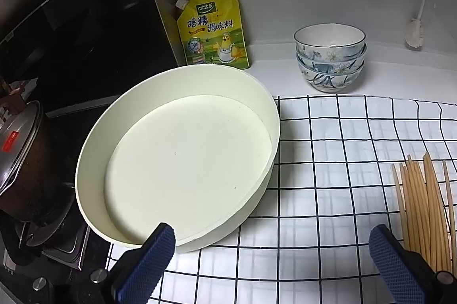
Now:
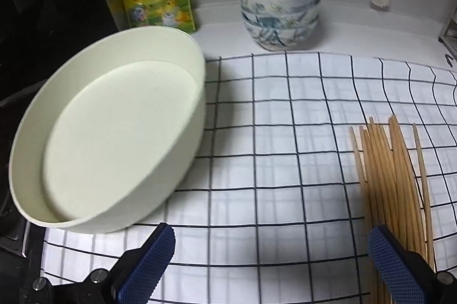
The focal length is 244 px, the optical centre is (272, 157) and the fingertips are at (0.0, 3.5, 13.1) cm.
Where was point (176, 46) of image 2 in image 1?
[241, 85]
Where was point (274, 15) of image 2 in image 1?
[329, 62]
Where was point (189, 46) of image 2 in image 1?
[256, 88]
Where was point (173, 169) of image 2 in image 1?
[254, 199]
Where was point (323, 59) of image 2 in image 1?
[369, 102]
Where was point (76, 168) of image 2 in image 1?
[145, 192]
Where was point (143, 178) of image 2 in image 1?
[239, 207]
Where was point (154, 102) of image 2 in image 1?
[223, 136]
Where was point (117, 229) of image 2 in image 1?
[191, 250]
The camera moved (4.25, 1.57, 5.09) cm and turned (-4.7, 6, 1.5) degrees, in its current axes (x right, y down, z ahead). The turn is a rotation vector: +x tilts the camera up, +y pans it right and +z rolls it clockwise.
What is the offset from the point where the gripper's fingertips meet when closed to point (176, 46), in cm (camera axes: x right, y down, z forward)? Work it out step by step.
In image 1: (241, 85)
Lens distortion: too large to triangulate
Estimated depth ~ 28.0 cm
Right of the camera ~ -12.6 cm
Down from the camera ~ -14.7 cm
From the fingertips = (right, down, depth) - fingertips = (-12.6, -14.7, 28.0) - (0.0, 3.5, 13.1) = (-12.6, -18.2, 14.9) cm
Would the fingertips close on that exact spot? no
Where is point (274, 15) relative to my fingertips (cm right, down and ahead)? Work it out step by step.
In image 1: (329, 62)
Lens distortion: too large to triangulate
Estimated depth ~ 28.0 cm
Right of the camera ~ 0.3 cm
Down from the camera ~ -18.7 cm
From the fingertips = (right, down, depth) - fingertips = (0.3, -18.7, 28.0) - (0.0, 3.5, 13.1) = (0.3, -22.2, 14.9) cm
Would the fingertips close on that exact spot? no
